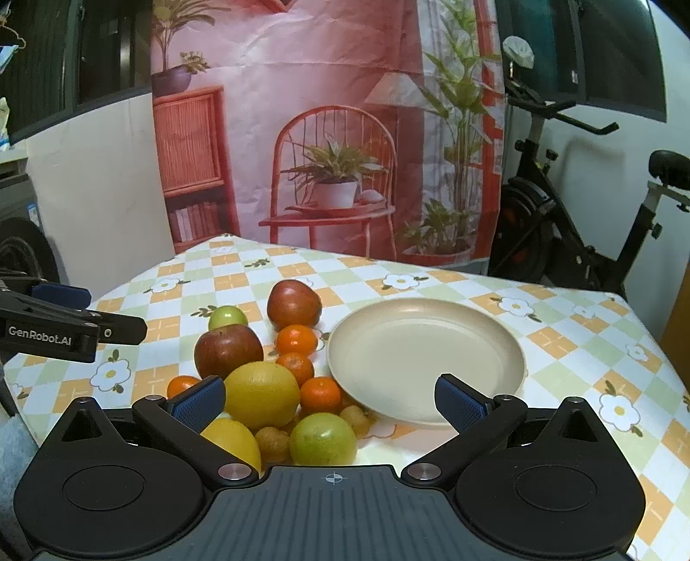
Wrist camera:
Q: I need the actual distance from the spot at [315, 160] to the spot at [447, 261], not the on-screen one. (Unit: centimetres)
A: roughly 67.4 cm
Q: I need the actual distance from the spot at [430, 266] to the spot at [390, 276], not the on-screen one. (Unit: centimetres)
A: roughly 78.6 cm
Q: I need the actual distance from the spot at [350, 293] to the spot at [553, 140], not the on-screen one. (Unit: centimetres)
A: roughly 145.5 cm
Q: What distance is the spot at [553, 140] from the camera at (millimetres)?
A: Looks like 1125 mm.
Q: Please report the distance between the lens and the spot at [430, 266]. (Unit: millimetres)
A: 1227 mm.
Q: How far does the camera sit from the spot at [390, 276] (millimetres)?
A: The camera is 507 mm from the spot at [390, 276].
